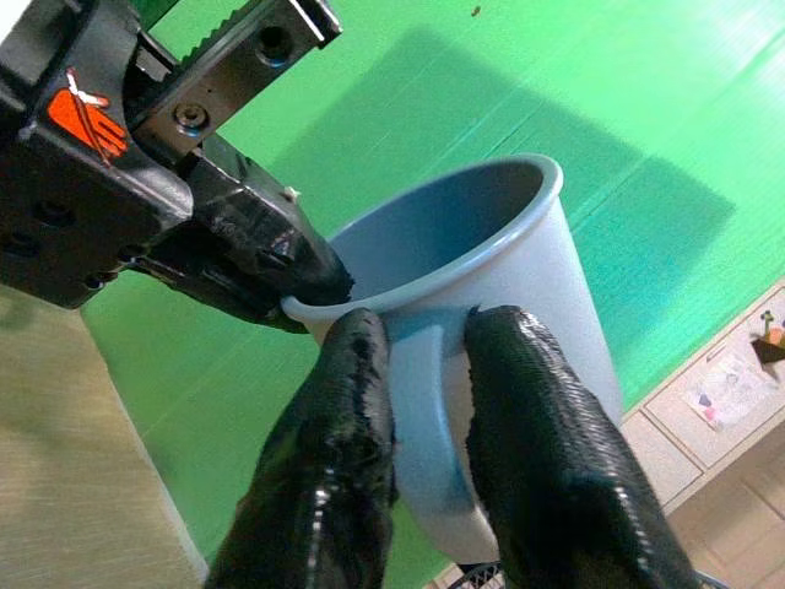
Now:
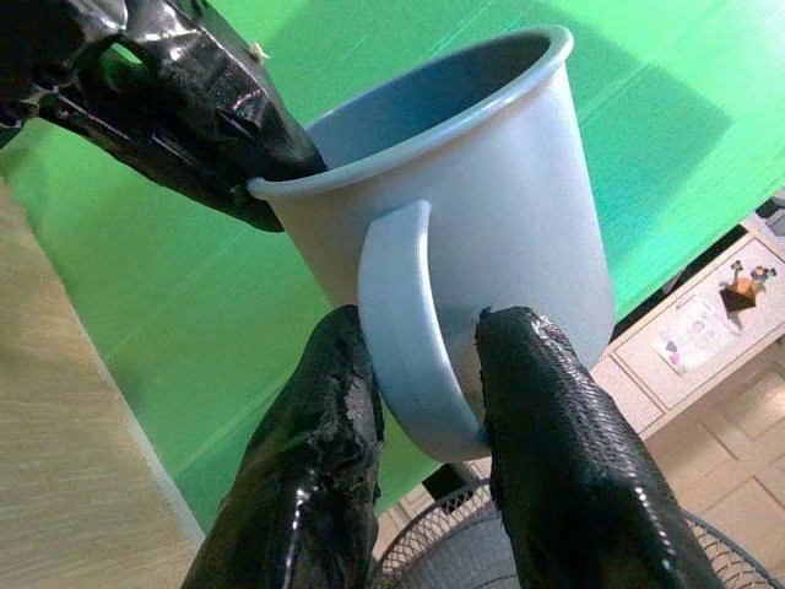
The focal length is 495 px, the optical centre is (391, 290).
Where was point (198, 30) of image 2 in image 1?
[243, 189]
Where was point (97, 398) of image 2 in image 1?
[134, 476]
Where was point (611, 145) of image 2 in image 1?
[620, 231]
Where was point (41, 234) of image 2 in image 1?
[86, 315]
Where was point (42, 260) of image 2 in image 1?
[87, 341]
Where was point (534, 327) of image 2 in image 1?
on the gripper
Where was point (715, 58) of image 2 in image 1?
[713, 149]
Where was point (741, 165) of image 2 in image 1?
[747, 249]
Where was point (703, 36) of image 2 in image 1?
[700, 129]
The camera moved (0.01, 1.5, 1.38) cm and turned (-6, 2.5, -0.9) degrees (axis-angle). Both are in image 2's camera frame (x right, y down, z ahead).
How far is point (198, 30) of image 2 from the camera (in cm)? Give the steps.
In image 1: (243, 189)
Lens distortion: small
With the camera's turn undone = (243, 189) rotated by (6, -2.5, 0.9) degrees = (217, 129)
Disparity in y = 129 − 30 = 99 px
Pixels from centre = 129 − 290 = -161 px
Depth = (focal length × move down − pixels from centre × move ahead) / disparity = (495 × 1.5 − (-161) × 1.38) / 99 = (742.5 − (-222.18)) / 99 = 964.68 / 99 = 9.7 cm
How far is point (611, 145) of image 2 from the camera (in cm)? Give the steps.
In image 1: (620, 231)
Lens distortion: small
With the camera's turn undone = (620, 231) rotated by (6, -2.5, 0.9) degrees = (599, 183)
Disparity in y = 183 − 145 = 38 px
Pixels from centre = 183 − 290 = -107 px
Depth = (focal length × move down − pixels from centre × move ahead) / disparity = (495 × 1.5 − (-107) × 1.38) / 38 = (742.5 − (-147.66)) / 38 = 890.16 / 38 = 23.4 cm
